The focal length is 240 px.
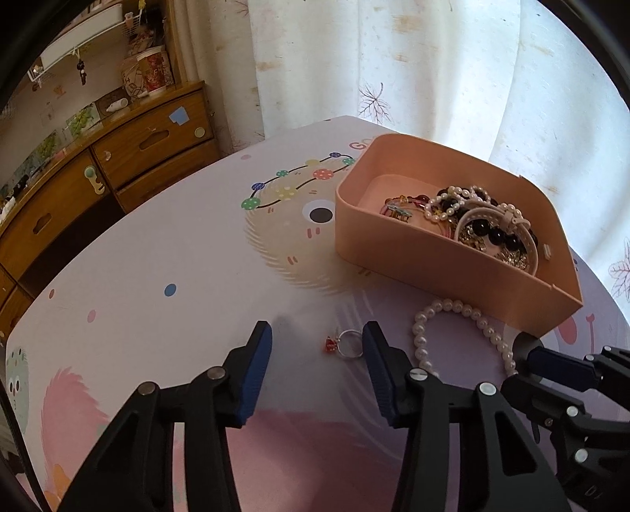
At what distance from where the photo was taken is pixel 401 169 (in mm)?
212

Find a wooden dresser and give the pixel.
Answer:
(97,173)

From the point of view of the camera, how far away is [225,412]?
0.198 ft

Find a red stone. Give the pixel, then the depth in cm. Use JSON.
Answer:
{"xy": [330, 344], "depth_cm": 12.7}

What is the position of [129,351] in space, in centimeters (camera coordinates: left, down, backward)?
(12.5, 5.7, -12.2)

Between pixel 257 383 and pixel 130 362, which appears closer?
pixel 257 383

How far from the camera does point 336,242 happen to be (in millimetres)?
160

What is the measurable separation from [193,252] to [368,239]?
0.13 m

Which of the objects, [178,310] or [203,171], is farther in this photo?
[203,171]

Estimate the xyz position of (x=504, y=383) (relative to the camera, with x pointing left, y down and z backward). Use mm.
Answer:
(-117, 71, -101)

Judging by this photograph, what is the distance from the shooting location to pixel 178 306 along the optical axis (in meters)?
0.14

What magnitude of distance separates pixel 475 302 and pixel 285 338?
0.393ft

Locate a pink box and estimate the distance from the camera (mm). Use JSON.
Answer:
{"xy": [397, 252], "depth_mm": 132}

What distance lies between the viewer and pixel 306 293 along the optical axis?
0.484 ft

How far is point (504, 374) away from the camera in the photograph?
10.5 centimetres

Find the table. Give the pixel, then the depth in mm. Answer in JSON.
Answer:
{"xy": [156, 275], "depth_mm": 159}

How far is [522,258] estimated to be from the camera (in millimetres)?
141

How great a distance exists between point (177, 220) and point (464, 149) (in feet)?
1.13

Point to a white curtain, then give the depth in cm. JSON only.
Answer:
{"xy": [433, 79], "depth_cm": 20.0}

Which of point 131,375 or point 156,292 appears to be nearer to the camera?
point 131,375

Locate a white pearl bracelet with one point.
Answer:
(469, 327)

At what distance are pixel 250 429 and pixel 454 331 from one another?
129 mm

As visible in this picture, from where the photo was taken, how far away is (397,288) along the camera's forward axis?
0.15 m
